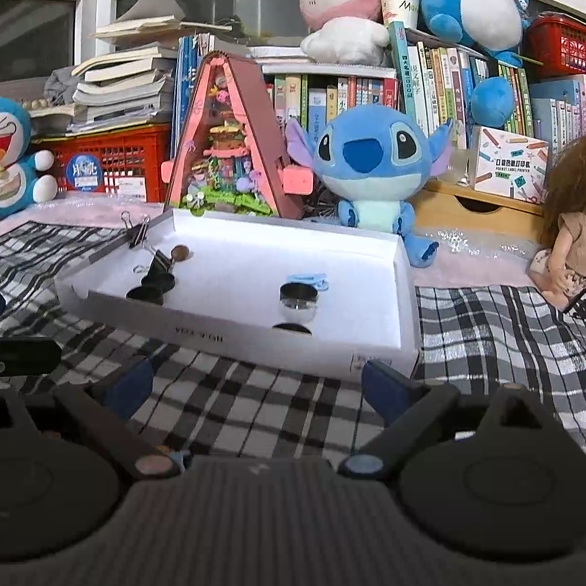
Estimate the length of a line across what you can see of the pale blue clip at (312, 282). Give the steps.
True size: about 3.6 cm
Endpoints: (289, 282), (327, 282)
Size in the image = 327 - 289 = 38 px
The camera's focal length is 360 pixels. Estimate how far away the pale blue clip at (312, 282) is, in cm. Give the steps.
Depth = focal length * true size / size in the image = 360 * 3.6 / 38 = 34.1 cm
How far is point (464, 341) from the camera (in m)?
0.253
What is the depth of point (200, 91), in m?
0.400
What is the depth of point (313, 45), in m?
0.485
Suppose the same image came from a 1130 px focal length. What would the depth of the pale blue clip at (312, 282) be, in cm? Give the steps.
Depth = focal length * true size / size in the image = 1130 * 3.6 / 38 = 107.1 cm
